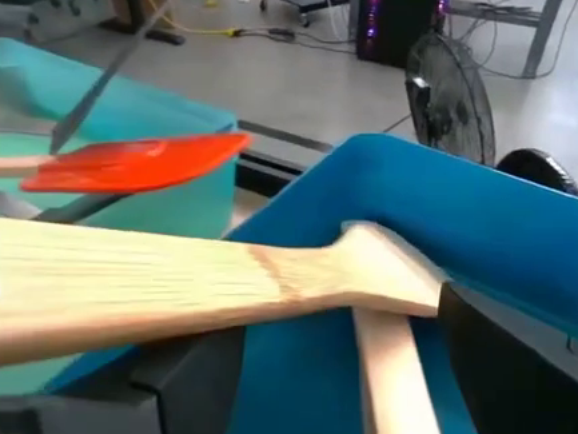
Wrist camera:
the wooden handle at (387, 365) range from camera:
5 in
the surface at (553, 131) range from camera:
81 in
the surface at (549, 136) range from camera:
79 in
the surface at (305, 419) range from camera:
7 in
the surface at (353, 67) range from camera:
106 in
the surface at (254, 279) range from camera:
4 in
